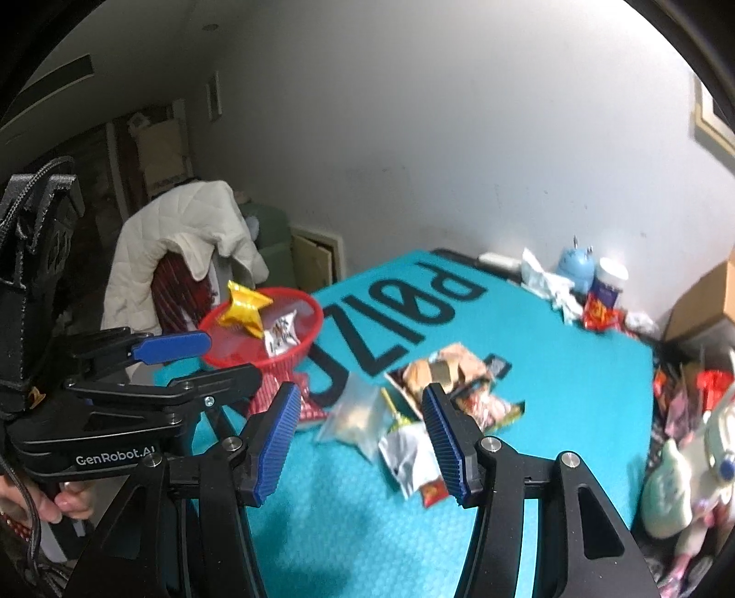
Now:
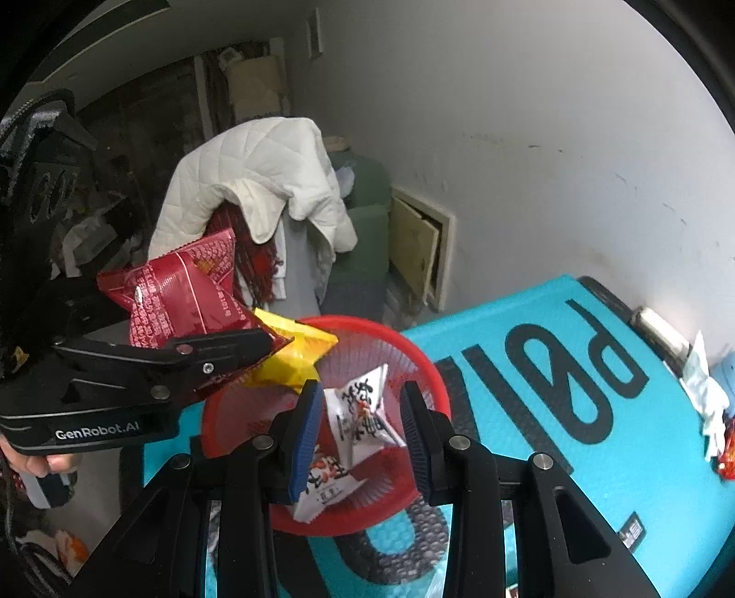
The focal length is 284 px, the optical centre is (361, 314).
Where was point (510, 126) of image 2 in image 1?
[368, 159]
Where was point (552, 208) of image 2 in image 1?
[405, 210]
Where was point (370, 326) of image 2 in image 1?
[283, 287]
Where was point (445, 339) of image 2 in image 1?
[331, 296]
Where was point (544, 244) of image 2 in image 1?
[405, 237]
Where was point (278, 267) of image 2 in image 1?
[214, 297]
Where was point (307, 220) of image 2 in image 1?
[231, 256]
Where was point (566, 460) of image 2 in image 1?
[420, 334]
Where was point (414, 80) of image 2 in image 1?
[297, 135]
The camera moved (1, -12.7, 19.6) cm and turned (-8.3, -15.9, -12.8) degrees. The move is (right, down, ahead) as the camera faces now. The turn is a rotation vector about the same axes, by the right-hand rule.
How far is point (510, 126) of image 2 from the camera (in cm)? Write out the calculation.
Match in image 1: (368, 159)
Lens distortion: too large to triangulate
Depth by eye ≈ 45.2 cm
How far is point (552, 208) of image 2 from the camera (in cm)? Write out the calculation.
Match in image 1: (405, 210)
Lens distortion: too large to triangulate
Depth by eye ≈ 44.5 cm
